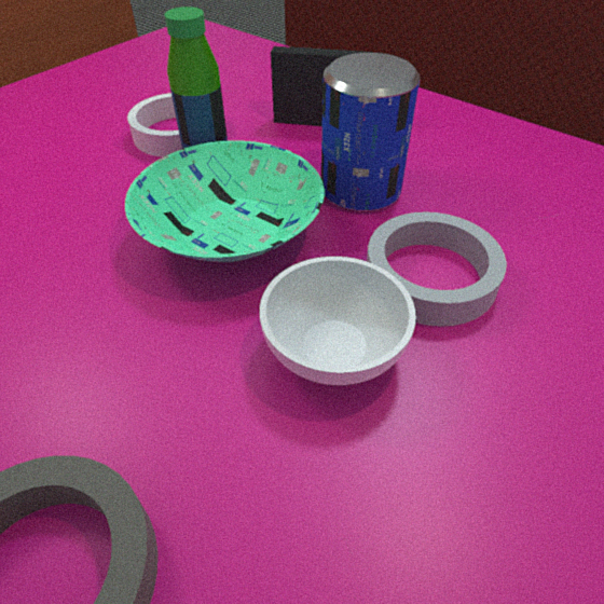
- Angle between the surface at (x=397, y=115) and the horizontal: 90°
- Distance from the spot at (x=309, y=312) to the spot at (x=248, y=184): 154 millimeters
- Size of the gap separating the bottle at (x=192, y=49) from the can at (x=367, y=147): 91 millimeters
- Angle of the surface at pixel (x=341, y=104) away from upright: 0°
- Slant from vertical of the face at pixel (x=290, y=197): 46°
